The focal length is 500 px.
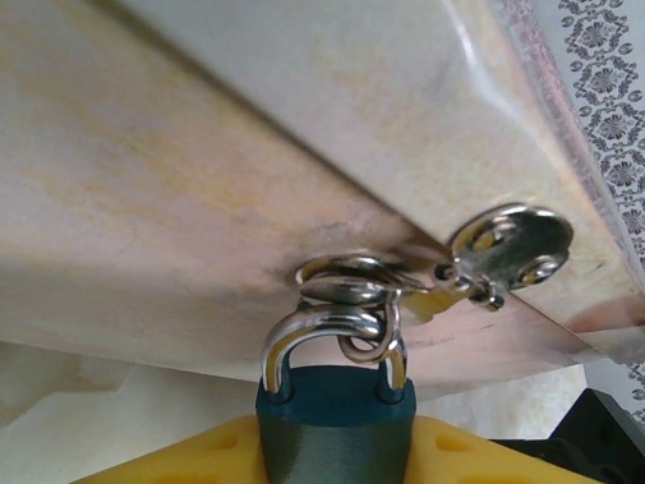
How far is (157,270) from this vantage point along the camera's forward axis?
66mm

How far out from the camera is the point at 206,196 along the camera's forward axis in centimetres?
5.2

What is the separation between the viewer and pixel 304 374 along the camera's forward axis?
80 millimetres

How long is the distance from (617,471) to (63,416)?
142 millimetres

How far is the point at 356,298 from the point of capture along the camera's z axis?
0.065 metres

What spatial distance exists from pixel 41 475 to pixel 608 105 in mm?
692

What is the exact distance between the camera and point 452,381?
0.508 ft

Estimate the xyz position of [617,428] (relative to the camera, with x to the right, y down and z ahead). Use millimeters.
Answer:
(84, 53, 138)

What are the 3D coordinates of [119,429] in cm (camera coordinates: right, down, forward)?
(-5.3, 4.9, 12.9)

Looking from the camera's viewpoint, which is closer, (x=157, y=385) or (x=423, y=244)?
(x=423, y=244)

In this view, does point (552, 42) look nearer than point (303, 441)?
No

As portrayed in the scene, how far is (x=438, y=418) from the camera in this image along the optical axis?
0.868 feet

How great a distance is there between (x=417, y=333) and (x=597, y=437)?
3.14 inches

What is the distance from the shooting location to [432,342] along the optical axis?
0.114m

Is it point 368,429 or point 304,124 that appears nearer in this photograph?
point 304,124

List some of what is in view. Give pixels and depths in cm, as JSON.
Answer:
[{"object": "padlock", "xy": [336, 437], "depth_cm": 7.3}]

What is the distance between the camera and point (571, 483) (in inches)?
2.58
